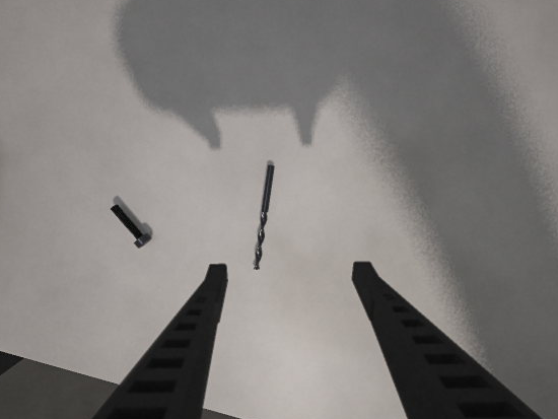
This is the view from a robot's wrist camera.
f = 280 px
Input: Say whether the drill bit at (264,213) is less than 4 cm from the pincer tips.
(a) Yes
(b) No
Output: b
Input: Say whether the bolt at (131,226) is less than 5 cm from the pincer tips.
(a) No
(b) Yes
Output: a
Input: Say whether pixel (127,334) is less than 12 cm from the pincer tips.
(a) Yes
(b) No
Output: b
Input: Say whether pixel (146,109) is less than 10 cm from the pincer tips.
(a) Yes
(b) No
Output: b
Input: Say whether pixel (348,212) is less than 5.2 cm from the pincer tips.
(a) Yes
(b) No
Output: b
